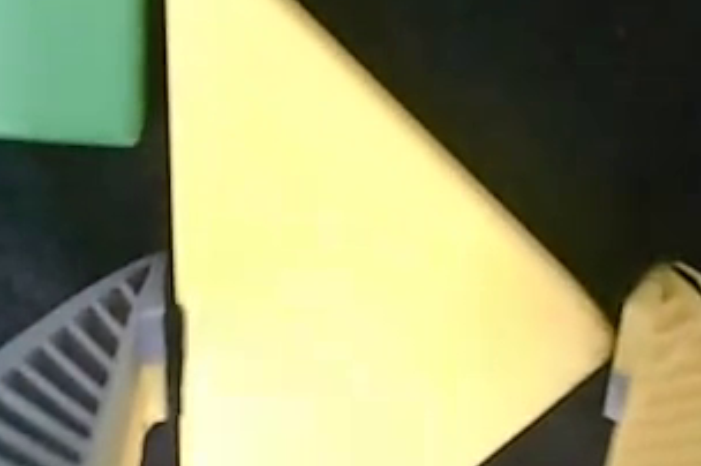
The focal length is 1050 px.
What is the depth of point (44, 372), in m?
0.10
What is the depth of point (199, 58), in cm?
9.9
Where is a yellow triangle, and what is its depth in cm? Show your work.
Position in the image: (330, 301)
Opposite edges: (176, 288), (568, 276)
Size in the image = √((568 - 176)² + (288 - 276)²) = 392 px
Real size ≈ 4.0 cm
Distance = focal length · real size / size in the image = 1050 · 4.0 / 392 = 10.7 cm
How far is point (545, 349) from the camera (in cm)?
10.8
